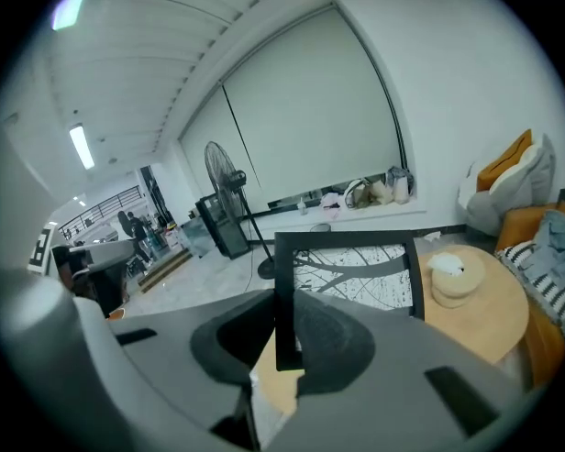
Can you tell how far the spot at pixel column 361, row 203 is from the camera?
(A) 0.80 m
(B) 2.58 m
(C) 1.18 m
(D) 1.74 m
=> C
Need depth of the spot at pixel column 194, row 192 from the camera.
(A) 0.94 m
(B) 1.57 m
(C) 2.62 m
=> C
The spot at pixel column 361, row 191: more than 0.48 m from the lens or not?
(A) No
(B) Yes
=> B
